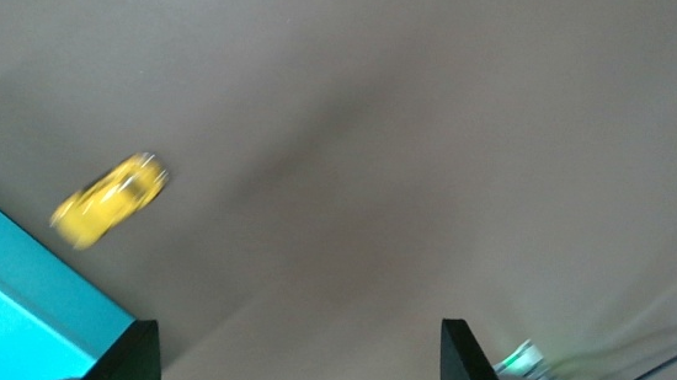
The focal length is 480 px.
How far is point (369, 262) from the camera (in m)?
0.561
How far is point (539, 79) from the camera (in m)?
0.540
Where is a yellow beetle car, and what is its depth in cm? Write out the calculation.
Location: (121, 192)
Edges: (62, 234), (160, 162)
Size in pixels = √((160 - 62)² + (234 - 162)²) = 122 px
Actual size ≈ 12.5 cm
Depth = focal length × actual size / size in pixels = 480 × 12.5 / 122 = 49.2 cm
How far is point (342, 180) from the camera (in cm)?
52.7
